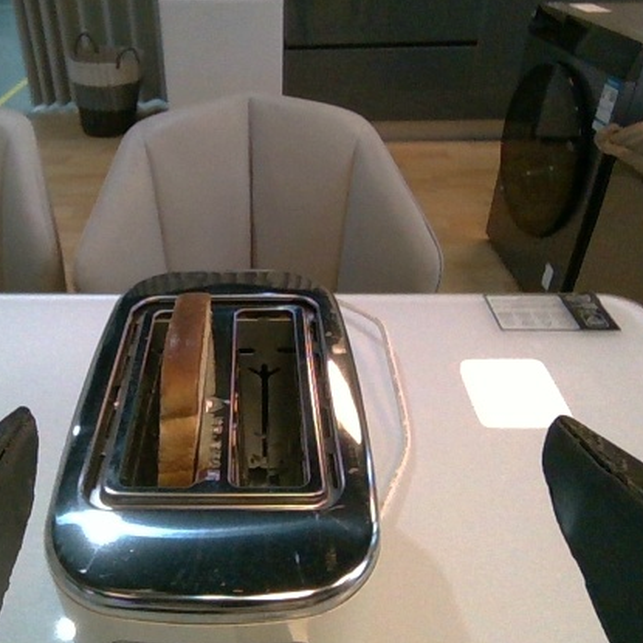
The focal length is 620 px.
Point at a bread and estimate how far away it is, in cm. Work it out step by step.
Position in the image: (189, 381)
Edge pixels: (160, 387), (203, 392)
Size in pixels = sqrt((203 - 160)**2 + (392 - 387)**2) = 43 px
Physical size ~ 2.1 cm
Distance = focal length * physical size / size in pixels = 620 * 2.1 / 43 = 30.3 cm
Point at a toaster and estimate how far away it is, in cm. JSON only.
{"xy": [209, 538], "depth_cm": 26.4}
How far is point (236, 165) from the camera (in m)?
0.910
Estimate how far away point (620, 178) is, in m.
1.548
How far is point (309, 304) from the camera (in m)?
0.408
